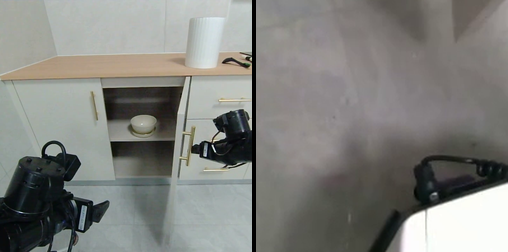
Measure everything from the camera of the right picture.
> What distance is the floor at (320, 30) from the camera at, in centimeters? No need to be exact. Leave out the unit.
74
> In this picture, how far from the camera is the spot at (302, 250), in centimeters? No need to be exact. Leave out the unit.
69
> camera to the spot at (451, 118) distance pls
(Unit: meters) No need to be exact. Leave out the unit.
0.76
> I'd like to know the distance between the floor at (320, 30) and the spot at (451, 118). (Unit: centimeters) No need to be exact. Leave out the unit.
28
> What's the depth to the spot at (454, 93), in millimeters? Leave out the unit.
763
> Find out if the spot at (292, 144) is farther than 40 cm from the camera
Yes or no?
Yes
